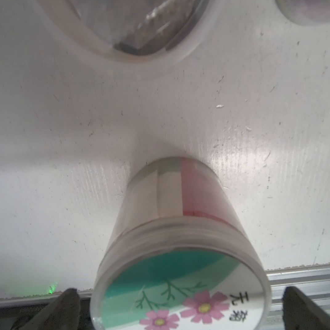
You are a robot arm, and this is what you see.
<question>In the wrist cam, what up/down offset separates the end effector's pointing axis from the seed container at <180, 264>, in millimeters?</question>
<answer>Up 20 millimeters</answer>
<question>Tell me the distance from the viewpoint to the seed container at <180, 264>.
A: 83 millimeters B: 33 millimeters C: 132 millimeters D: 52 millimeters</question>
<answer>A: 83 millimeters</answer>
